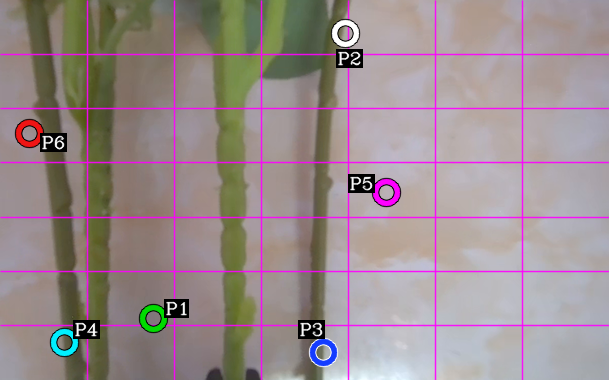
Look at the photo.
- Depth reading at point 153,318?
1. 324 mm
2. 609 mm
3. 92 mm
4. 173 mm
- 3
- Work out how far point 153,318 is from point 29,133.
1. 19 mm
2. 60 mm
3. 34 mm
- 2
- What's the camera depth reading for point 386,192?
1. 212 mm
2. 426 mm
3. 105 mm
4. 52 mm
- 3
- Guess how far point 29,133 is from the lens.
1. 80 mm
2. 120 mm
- 1
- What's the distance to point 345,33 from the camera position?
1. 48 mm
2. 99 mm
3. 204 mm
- 2
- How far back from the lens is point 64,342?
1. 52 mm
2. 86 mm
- 2
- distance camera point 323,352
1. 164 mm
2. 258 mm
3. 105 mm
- 3
